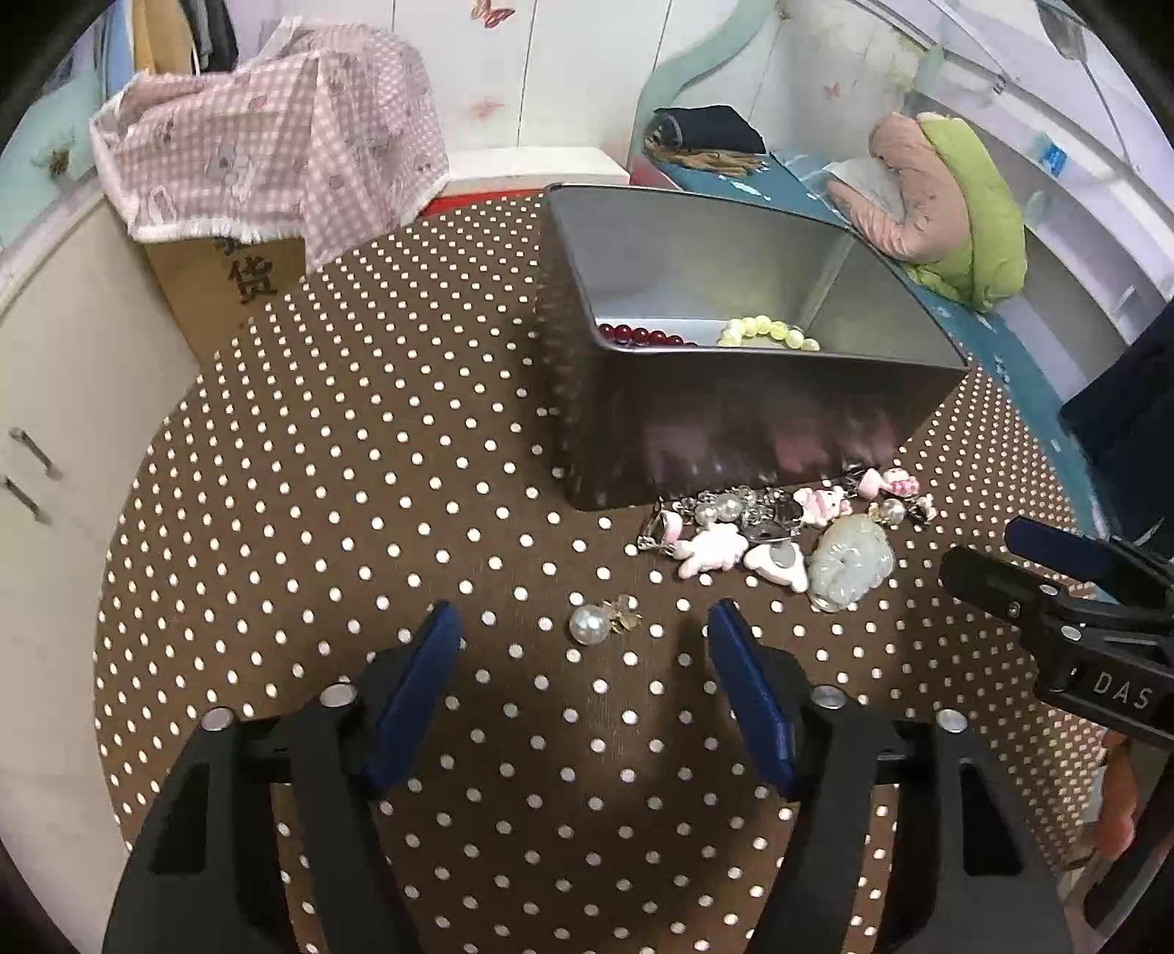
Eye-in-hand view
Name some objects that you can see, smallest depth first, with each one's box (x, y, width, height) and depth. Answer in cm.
1. pearl earring: [568, 594, 73, 52], 12.5 cm
2. charm bracelet: [636, 487, 167, 69], 15.3 cm
3. red bead bracelet: [597, 323, 100, 23], 18.4 cm
4. dark metal box: [536, 186, 431, 324], 18.5 cm
5. folded dark clothing: [645, 105, 122, 49], 99.4 cm

